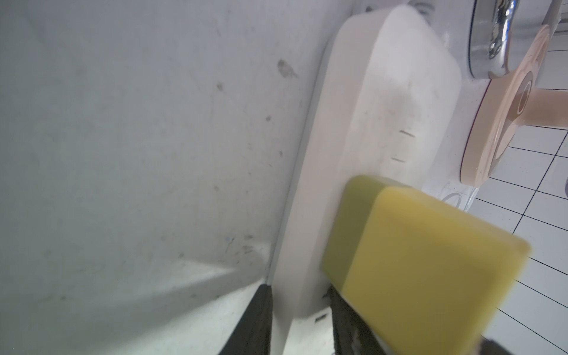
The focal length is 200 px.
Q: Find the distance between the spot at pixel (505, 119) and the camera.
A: 246 mm
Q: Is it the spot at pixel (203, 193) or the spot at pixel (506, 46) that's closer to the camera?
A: The spot at pixel (203, 193)
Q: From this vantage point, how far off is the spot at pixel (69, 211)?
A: 49 mm
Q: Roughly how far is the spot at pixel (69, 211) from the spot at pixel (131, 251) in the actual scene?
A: 19 mm
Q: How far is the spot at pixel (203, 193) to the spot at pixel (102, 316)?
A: 46 mm
